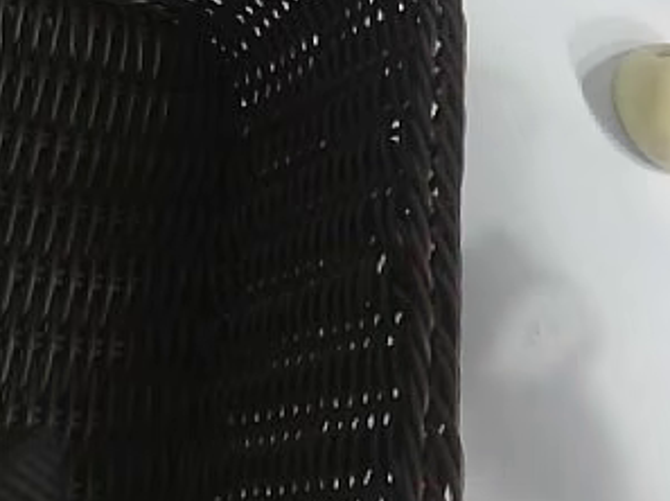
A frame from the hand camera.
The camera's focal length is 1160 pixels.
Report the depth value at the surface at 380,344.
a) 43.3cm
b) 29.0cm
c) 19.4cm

b) 29.0cm

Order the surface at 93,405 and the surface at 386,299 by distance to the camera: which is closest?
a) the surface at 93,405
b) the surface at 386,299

b) the surface at 386,299

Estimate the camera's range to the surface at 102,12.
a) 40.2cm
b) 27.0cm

a) 40.2cm

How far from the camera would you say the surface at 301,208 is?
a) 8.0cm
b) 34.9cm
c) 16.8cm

b) 34.9cm

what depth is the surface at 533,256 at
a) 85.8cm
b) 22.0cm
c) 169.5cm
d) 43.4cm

d) 43.4cm

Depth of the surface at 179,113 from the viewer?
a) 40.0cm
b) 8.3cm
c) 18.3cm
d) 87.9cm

a) 40.0cm

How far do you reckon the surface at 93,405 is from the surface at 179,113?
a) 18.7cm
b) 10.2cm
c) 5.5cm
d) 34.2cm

b) 10.2cm

